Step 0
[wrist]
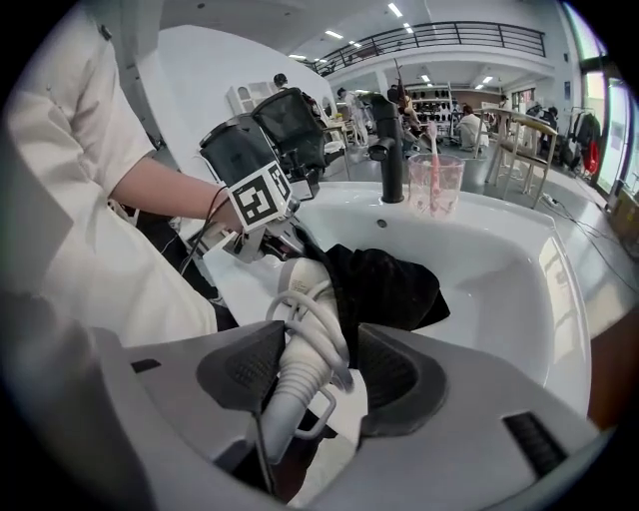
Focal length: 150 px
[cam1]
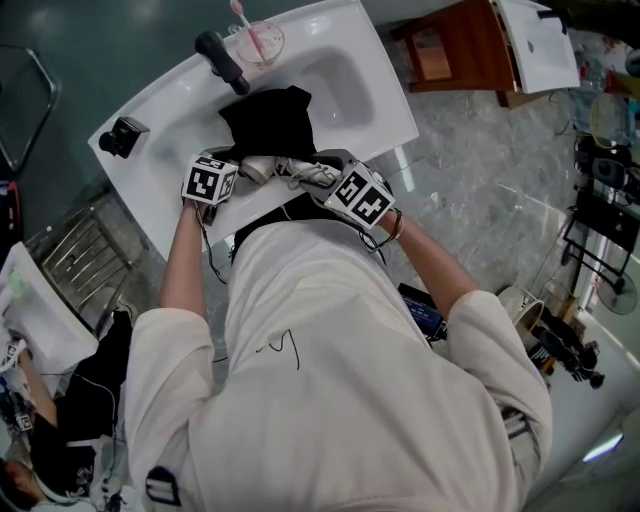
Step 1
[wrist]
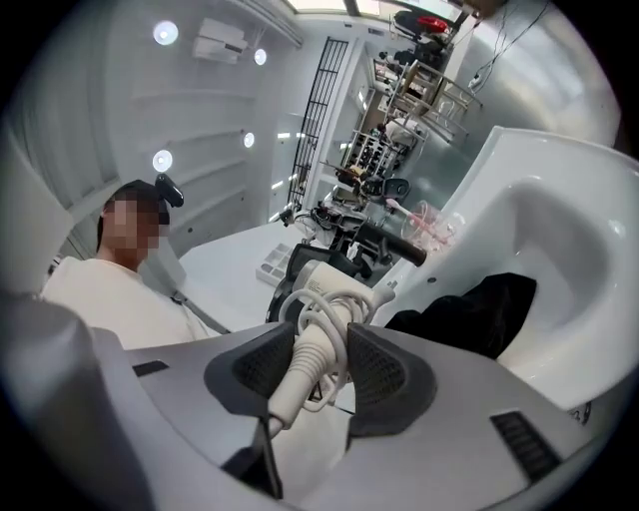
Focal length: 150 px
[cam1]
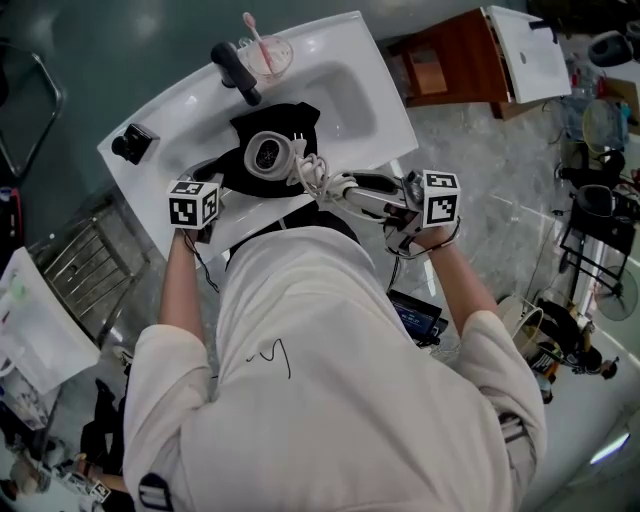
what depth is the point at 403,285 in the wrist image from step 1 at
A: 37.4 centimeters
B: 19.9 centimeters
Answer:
A: 37.4 centimeters
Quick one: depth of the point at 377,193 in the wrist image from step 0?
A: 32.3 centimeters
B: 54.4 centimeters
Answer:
A: 32.3 centimeters
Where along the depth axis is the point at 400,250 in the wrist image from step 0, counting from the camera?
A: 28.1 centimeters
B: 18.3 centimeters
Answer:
A: 28.1 centimeters
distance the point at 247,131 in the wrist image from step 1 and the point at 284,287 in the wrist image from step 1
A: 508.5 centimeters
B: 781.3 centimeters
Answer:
A: 508.5 centimeters
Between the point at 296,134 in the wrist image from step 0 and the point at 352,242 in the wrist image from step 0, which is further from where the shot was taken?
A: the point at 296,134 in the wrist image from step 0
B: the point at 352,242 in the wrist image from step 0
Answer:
A: the point at 296,134 in the wrist image from step 0
